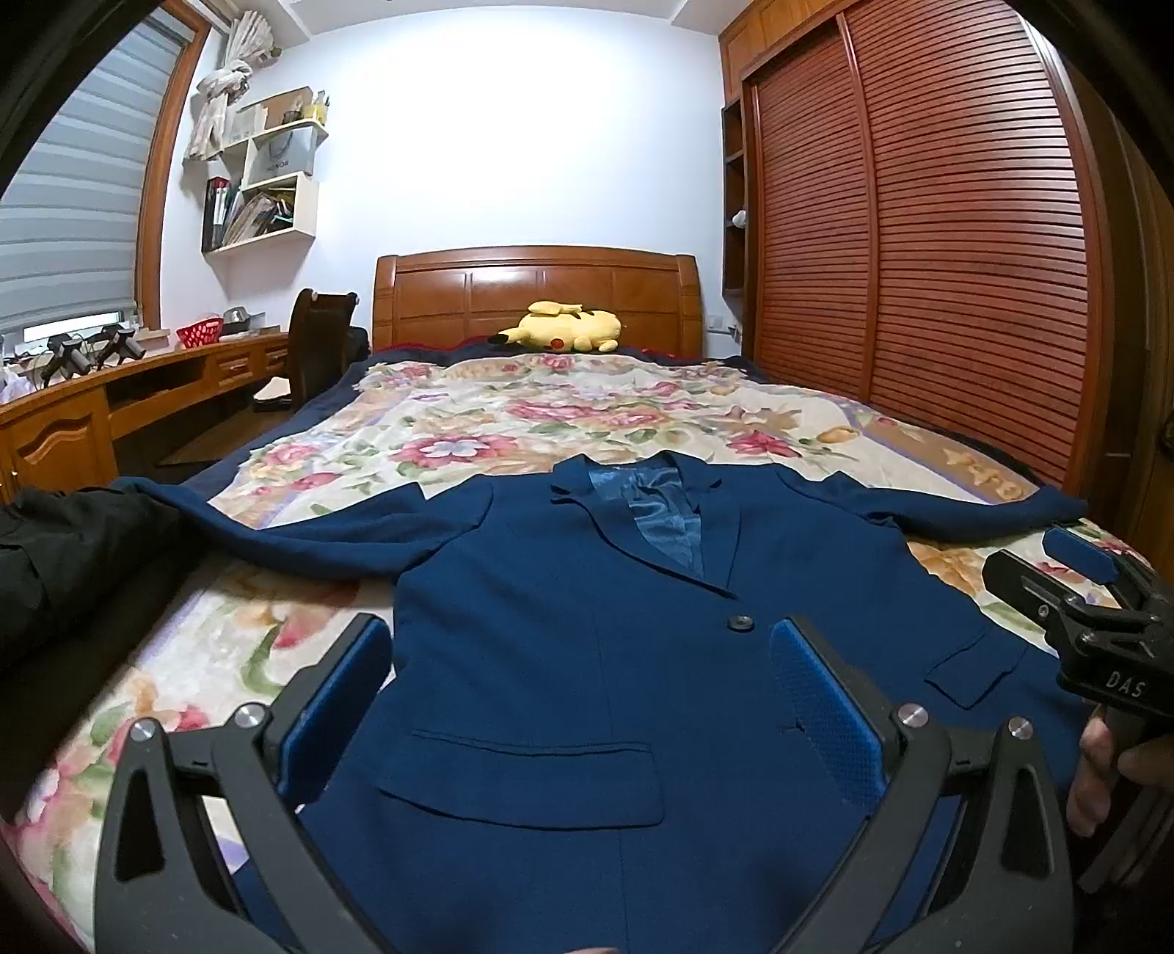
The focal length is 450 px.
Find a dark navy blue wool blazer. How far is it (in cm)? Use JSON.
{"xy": [588, 661], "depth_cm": 25.9}
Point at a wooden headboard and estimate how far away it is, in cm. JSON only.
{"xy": [536, 294], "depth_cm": 180.2}
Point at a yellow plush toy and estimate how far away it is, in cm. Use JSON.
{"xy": [566, 327], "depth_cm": 165.2}
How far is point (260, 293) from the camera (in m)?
1.628
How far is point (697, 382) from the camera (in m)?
1.403
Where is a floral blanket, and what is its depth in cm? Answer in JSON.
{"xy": [514, 426], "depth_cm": 86.5}
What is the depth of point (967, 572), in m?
0.343
